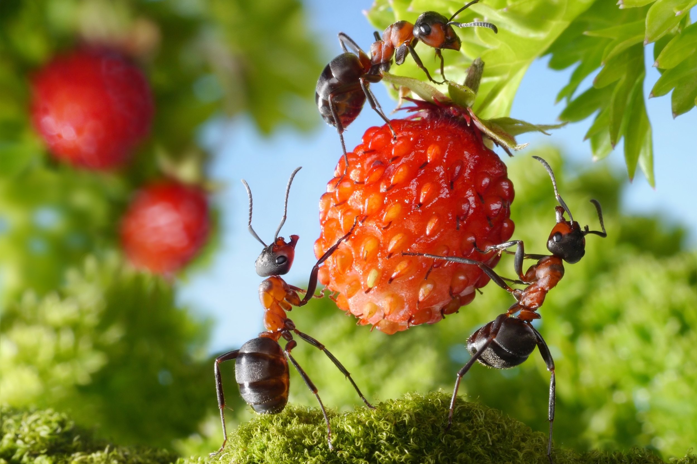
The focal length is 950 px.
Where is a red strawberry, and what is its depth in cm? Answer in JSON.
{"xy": [413, 218], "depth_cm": 4.0}
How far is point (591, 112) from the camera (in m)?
0.05
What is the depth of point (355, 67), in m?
0.04
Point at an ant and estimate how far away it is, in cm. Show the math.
Position in the image: (265, 348)
Endpoints: (222, 450), (297, 168)
Size in the image = sqrt((297 - 222)^2 + (450 - 168)^2) = 292 px
True size: about 1.2 cm
Distance from the camera = focal length * true size / size in the image = 950 * 1.2 / 292 = 3.9 cm
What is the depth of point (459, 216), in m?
0.04
